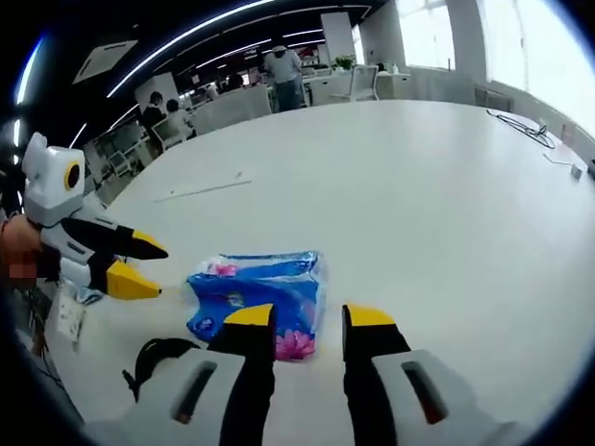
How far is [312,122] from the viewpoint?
1.938 feet

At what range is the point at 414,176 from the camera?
283 mm

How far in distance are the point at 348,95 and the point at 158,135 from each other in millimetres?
2620

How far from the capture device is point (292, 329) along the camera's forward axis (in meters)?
0.15

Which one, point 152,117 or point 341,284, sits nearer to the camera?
point 341,284

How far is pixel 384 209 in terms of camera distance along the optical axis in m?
0.25

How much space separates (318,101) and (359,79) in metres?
0.89

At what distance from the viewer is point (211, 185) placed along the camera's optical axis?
0.41m

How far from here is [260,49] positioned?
223.3 cm

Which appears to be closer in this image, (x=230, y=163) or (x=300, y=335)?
(x=300, y=335)

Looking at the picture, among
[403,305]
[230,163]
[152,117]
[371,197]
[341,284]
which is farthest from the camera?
[152,117]

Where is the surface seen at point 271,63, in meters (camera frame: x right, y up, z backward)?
(-0.347, 1.977, -1.952)

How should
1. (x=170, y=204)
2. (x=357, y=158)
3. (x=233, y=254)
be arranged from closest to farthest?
(x=233, y=254), (x=357, y=158), (x=170, y=204)

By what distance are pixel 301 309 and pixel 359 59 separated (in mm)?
6167

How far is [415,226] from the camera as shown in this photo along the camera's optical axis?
0.699ft

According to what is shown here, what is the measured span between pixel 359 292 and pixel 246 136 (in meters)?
0.62

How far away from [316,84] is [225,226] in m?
2.83

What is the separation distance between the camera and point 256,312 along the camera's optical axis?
0.09 metres

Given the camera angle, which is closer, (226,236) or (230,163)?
(226,236)

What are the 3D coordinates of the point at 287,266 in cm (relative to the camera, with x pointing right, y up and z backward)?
(-1.0, -4.5, -20.5)

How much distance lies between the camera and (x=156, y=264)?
26.0 centimetres

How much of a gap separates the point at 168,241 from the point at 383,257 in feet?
1.06

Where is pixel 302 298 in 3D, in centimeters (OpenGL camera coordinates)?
(0.4, -6.1, -15.7)
